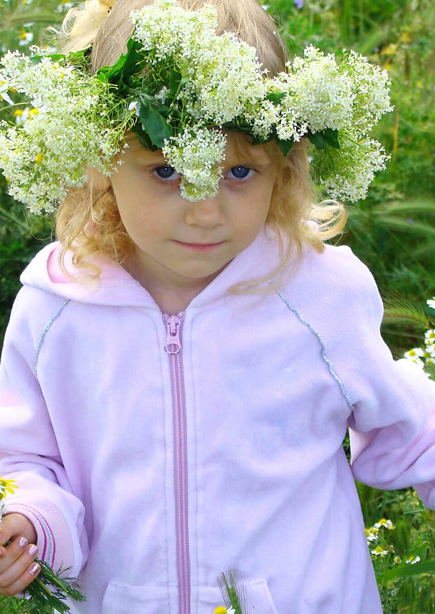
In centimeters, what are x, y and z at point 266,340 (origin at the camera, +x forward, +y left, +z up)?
(217, -10, -7)

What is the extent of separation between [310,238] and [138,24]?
2.02ft

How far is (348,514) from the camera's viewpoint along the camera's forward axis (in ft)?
7.62

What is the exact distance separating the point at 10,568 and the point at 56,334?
498 millimetres

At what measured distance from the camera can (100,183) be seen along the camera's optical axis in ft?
7.17

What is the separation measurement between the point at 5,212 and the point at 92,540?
166 cm

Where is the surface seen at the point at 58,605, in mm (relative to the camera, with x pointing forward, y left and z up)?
(2021, 312, -585)

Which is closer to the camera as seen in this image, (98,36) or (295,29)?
(98,36)

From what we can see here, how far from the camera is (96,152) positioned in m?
1.92

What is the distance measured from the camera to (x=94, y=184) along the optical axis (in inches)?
86.9

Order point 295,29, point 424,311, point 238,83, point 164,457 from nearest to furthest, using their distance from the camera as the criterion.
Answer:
point 238,83, point 164,457, point 424,311, point 295,29

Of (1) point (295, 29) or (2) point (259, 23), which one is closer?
(2) point (259, 23)

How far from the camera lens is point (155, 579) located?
2196 mm

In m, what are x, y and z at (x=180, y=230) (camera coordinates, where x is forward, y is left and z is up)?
(1.98, 0.07, 0.15)

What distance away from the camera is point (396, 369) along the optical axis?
2.22m

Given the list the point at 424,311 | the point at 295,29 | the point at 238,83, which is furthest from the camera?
the point at 295,29

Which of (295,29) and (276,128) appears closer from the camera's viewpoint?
(276,128)

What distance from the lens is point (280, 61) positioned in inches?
81.9

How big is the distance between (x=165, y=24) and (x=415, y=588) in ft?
5.16

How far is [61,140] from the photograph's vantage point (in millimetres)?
1886

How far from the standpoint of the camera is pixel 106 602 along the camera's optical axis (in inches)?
88.5

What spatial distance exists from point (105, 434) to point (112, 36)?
0.82 metres

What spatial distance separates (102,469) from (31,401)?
0.72 feet
